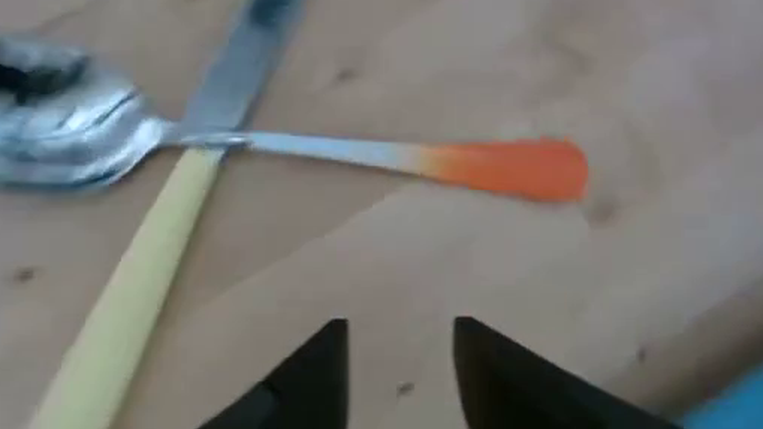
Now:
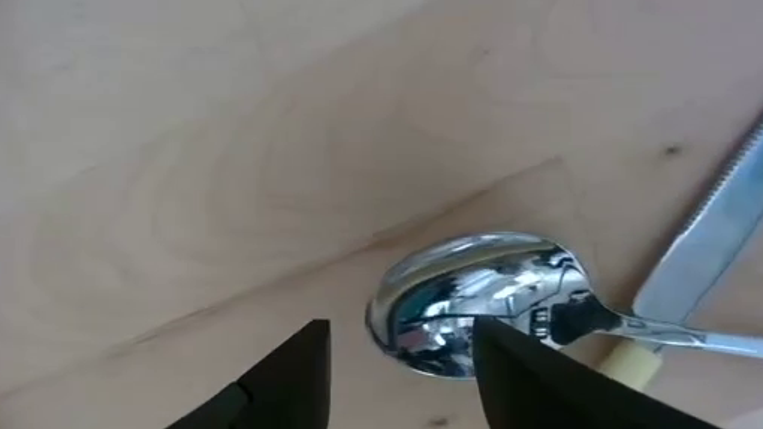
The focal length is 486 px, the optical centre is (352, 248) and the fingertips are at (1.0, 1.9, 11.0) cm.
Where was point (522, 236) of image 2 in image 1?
[70, 50]
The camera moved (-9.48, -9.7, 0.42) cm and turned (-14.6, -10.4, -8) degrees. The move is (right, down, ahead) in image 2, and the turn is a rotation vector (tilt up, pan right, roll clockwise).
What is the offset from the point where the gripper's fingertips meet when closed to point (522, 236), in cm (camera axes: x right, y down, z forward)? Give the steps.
Match in image 1: (70, 50)
Lens distortion: small
With the camera's turn undone = (70, 50) rotated by (14.6, 10.4, 8) degrees = (185, -125)
Shift in y = -125 - 236 = -361 px
Pixels from centre = -125 - 248 = -373 px
Depth = (focal length * move down - pixels from centre * move ahead) / shift = (486 * (-9.7) - (-373) * 0.42) / (-361) = (-4714.2 - (-156.66)) / (-361) = -4557.54 / (-361) = 12.6 cm
Right of the camera = (x - centre x) * depth / focal length = (522 - 352) * 12.6 / 486 = 4.4 cm
Down from the camera = (y - centre y) * depth / focal length = (236 - 248) * 12.6 / 486 = -0.3 cm
From the fingertips = (right, down, depth) - fingertips = (4.4, -0.3, 12.6) - (1.0, 1.9, 11.0) = (3.4, -2.2, 1.6) cm
If I closed now, would that point be between the fingertips? no
